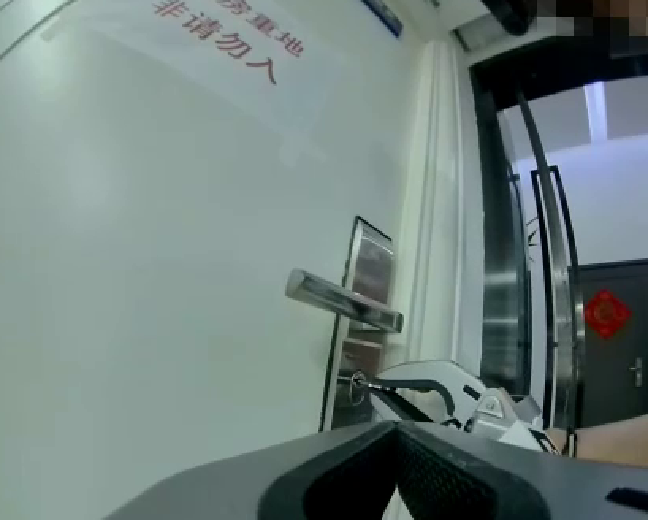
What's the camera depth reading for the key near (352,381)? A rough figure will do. 9 inches.
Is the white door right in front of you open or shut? The white door looks shut.
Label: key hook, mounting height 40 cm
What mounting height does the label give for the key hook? 40 cm
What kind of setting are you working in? Indoors, at a white door.
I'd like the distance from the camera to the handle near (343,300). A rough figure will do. 8 inches.
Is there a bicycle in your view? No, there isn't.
